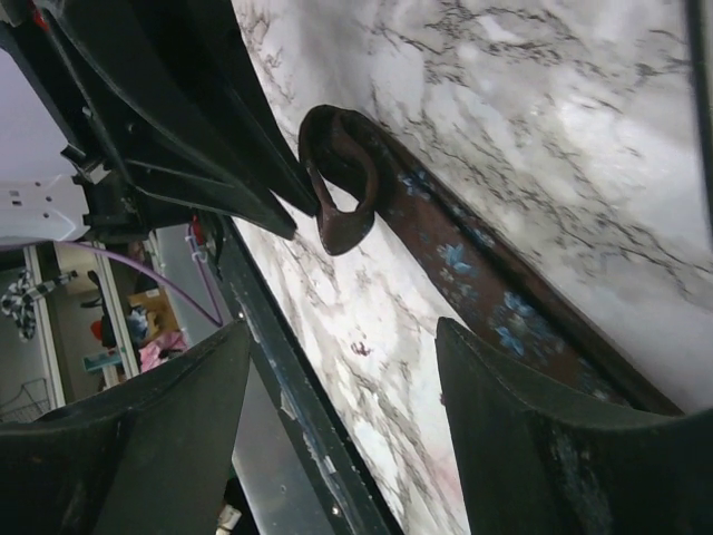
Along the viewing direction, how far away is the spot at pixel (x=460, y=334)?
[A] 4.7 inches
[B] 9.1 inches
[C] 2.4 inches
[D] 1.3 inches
[A]
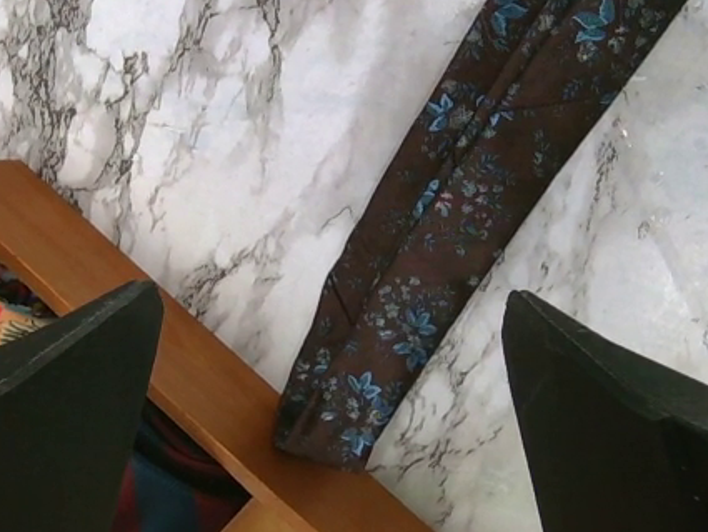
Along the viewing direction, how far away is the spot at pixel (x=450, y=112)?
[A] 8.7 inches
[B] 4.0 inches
[A]
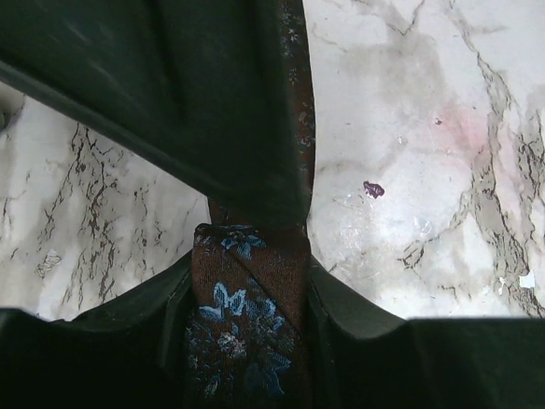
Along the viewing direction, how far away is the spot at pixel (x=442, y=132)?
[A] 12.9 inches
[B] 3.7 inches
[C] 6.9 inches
[C]
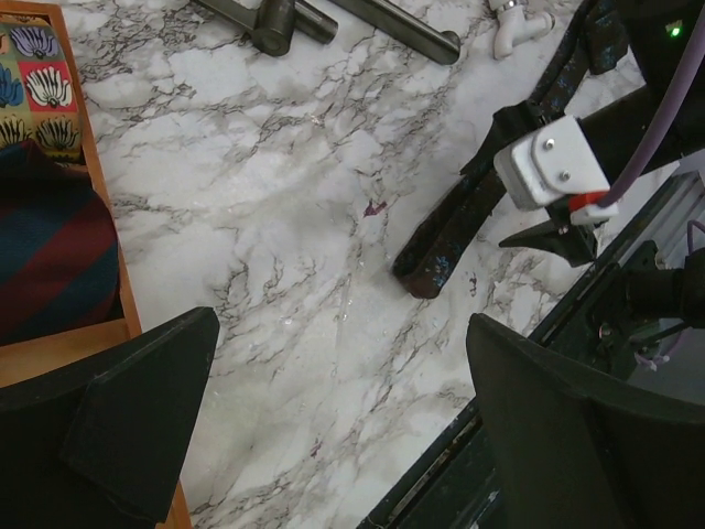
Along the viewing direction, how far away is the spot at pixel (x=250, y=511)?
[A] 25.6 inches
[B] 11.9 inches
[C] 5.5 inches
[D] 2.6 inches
[B]
